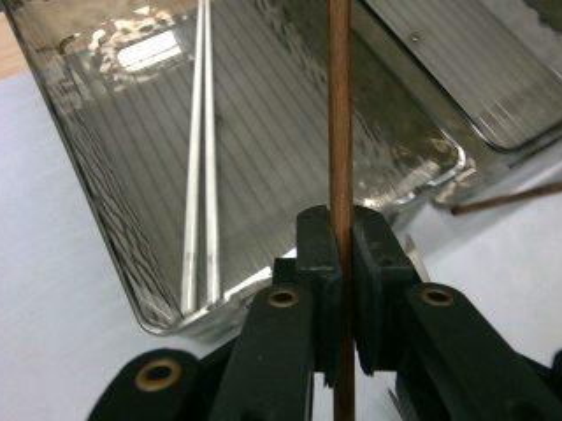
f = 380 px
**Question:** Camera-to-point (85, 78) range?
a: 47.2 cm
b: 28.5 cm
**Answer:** b

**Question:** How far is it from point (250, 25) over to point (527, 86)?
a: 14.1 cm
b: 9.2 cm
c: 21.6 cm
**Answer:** c

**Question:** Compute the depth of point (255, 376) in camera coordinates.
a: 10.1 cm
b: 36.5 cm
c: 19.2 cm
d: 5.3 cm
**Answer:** d

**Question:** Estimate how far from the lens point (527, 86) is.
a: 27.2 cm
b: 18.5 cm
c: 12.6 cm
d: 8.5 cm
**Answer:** a

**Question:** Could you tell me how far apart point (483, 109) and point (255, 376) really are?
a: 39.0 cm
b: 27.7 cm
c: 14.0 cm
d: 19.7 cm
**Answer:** b

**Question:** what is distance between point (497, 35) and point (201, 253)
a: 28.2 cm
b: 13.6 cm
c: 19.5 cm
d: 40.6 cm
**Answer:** a

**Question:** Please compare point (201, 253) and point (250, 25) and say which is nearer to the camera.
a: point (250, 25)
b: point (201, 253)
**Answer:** b

